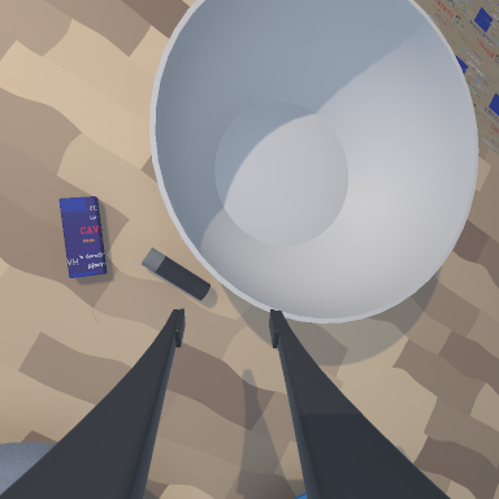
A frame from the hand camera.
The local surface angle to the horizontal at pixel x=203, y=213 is 48 degrees.
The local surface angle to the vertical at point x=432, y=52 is 4 degrees.
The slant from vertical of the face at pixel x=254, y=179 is 90 degrees.
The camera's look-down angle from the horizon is 73 degrees.
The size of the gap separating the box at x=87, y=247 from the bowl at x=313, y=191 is 2.3 in.
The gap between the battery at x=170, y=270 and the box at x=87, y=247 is 1.0 in.
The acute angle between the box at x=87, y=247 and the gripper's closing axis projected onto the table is 83 degrees.
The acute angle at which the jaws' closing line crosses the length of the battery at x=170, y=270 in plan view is 33 degrees.
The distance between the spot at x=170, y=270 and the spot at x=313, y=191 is 5.2 in.
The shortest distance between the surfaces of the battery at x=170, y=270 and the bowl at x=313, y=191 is 1.0 in.
